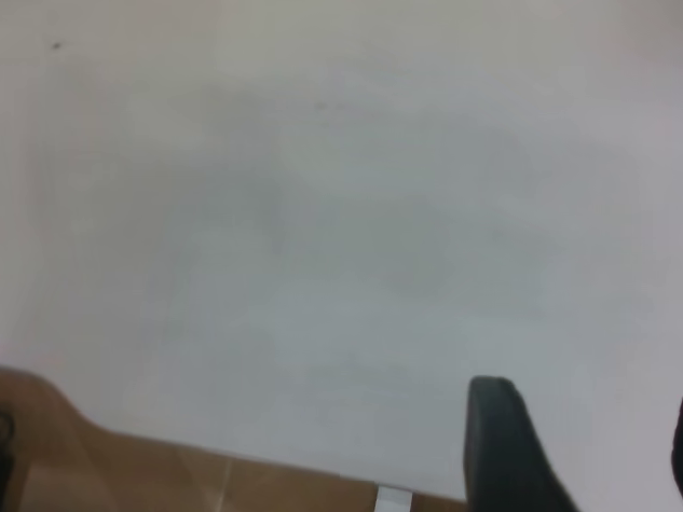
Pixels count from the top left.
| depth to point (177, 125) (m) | 0.48 |
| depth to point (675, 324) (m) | 0.44 |
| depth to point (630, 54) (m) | 0.53 |
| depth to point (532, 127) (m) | 0.50 |
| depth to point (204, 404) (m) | 0.41 |
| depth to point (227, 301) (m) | 0.44 |
